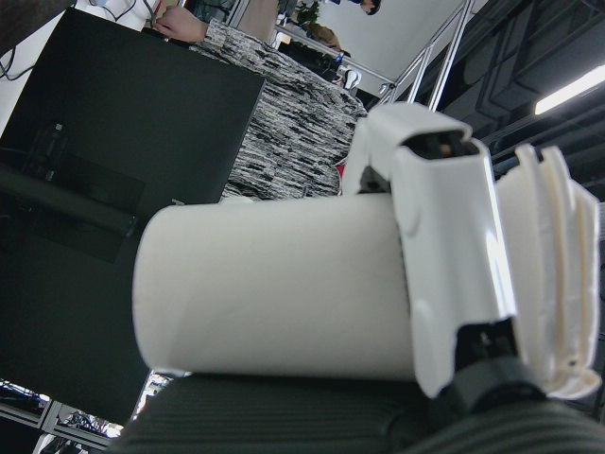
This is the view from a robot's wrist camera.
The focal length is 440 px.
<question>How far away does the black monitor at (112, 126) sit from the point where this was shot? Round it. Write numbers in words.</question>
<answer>sixty-two centimetres</answer>
